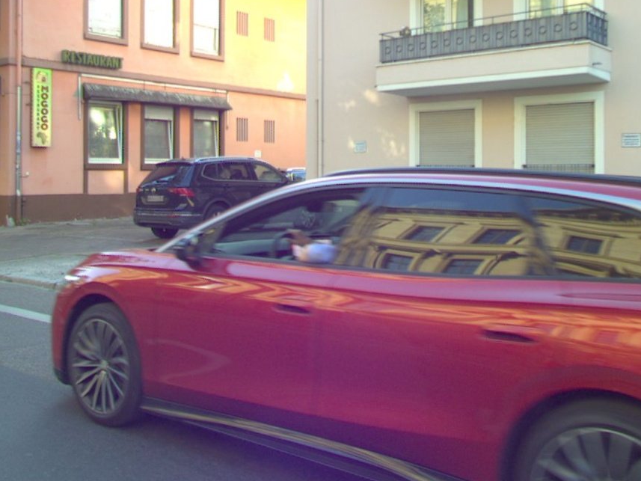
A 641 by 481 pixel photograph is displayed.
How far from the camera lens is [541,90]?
14875 millimetres

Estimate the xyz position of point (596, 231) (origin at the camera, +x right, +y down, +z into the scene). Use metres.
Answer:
(1.10, -0.04, 3.07)

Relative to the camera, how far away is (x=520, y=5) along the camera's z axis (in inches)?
589

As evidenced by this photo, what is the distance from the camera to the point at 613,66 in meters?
14.0

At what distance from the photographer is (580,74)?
44.3ft

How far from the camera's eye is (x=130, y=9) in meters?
21.2

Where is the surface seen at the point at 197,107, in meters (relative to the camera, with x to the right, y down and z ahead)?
(-3.90, -4.09, 23.07)

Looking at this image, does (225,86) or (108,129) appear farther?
(225,86)

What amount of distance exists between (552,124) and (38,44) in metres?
13.0

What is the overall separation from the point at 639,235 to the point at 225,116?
2253cm

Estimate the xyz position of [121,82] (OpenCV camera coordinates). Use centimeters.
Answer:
(-580, -446, 2110)

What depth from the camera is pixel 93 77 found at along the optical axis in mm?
20288

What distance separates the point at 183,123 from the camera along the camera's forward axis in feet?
75.7

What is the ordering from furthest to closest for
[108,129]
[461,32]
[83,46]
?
[108,129]
[83,46]
[461,32]

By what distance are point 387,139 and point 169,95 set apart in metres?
8.45

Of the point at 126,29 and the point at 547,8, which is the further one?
the point at 126,29

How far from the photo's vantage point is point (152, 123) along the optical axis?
24354 millimetres

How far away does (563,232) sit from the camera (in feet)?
10.3

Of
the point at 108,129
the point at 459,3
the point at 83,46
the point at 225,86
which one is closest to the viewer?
the point at 459,3

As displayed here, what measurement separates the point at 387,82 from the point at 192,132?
965 centimetres

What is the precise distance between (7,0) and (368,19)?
9.24 m

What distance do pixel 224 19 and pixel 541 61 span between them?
1362cm
